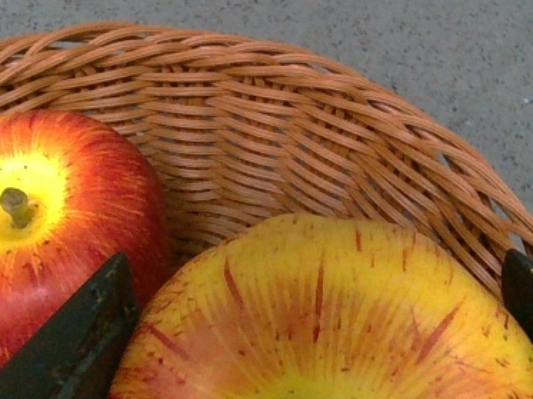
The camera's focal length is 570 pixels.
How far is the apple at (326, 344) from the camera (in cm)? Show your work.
Real span: about 5.5 cm
Edge pixels: (132, 344), (530, 344)
Span in the image = 530 - 132 = 398 px
Depth = focal length * real span / span in the image = 570 * 5.5 / 398 = 7.9 cm
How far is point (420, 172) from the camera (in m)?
0.18
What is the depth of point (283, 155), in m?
0.19
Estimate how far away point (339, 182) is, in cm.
19.0
